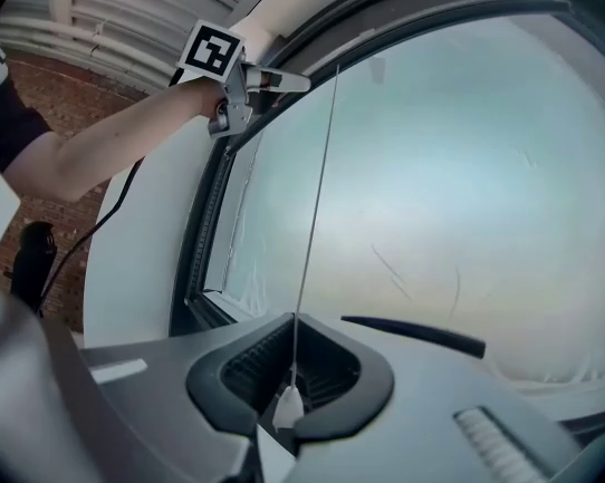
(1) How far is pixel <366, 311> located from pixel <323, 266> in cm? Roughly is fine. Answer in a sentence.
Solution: That's roughly 8 centimeters.
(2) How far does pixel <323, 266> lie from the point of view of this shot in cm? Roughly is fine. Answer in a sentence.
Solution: It's about 21 centimeters away.
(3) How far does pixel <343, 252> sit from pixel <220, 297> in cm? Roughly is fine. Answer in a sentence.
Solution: That's roughly 33 centimeters.
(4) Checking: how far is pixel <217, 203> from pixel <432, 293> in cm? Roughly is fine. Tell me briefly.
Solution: About 46 centimeters apart.
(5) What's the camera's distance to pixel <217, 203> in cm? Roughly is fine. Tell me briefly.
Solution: Around 41 centimeters.
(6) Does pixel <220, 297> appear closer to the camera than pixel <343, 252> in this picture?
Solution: No
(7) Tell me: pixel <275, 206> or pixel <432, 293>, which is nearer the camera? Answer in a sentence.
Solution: Pretty sure it's pixel <432, 293>.
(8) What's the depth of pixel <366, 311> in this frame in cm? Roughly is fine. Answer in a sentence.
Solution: It's 16 centimeters away.
